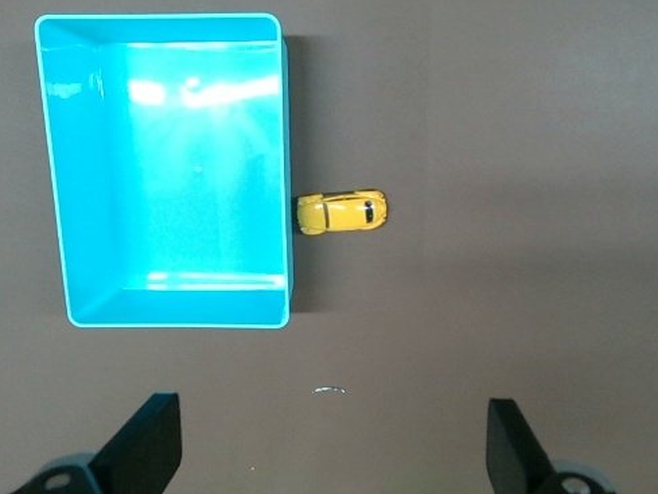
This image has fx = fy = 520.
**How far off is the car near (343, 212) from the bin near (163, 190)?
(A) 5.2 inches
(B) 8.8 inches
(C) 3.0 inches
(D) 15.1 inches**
(B)

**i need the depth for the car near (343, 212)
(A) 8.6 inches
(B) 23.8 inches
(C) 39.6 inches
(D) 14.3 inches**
(B)

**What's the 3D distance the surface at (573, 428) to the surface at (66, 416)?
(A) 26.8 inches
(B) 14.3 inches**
(A)

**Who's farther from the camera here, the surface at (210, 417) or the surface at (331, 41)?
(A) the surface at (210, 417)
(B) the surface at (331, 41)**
(A)

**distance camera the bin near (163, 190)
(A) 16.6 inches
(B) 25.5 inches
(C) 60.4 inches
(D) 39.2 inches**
(B)

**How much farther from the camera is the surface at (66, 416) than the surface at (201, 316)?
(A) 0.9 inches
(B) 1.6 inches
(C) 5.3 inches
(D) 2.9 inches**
(C)

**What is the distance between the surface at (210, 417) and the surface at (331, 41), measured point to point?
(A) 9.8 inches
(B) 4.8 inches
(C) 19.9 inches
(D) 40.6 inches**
(C)

